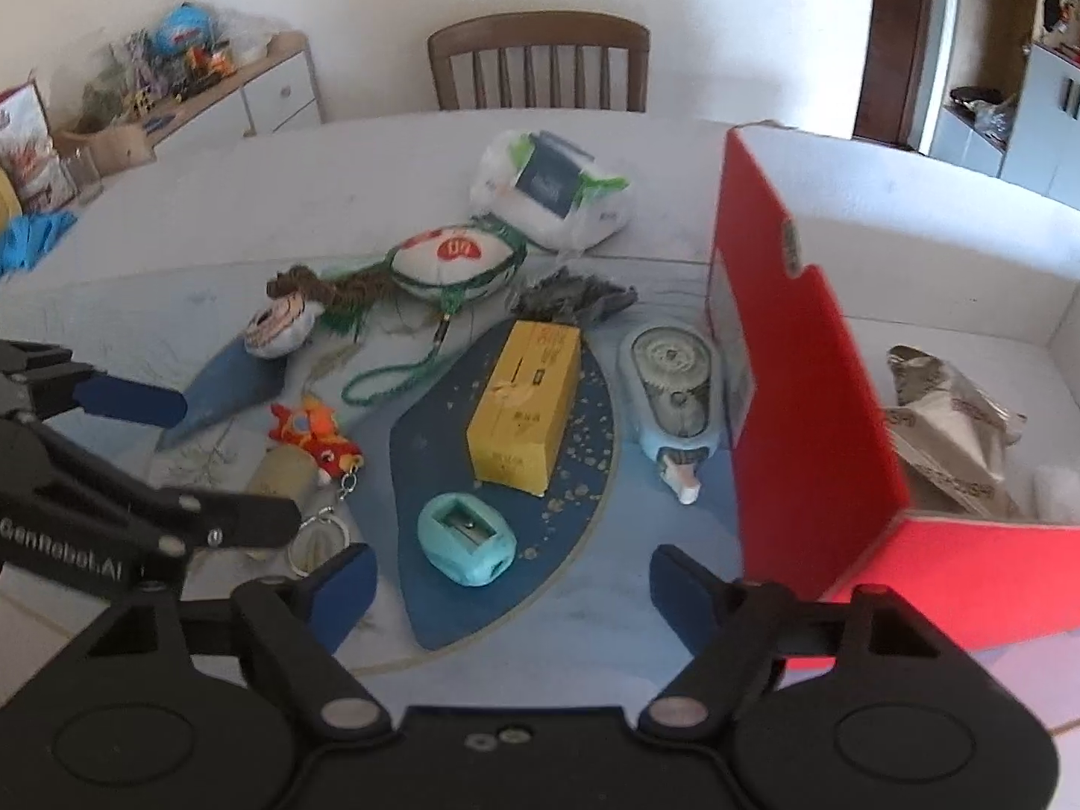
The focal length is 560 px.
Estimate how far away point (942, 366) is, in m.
0.192
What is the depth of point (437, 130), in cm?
51.4
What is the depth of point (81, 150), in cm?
55.4
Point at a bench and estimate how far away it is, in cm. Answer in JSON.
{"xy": [229, 214], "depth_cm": 44.5}
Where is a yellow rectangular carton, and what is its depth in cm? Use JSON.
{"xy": [525, 408], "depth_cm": 21.8}
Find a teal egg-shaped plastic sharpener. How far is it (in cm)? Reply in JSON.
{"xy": [465, 538], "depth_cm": 19.9}
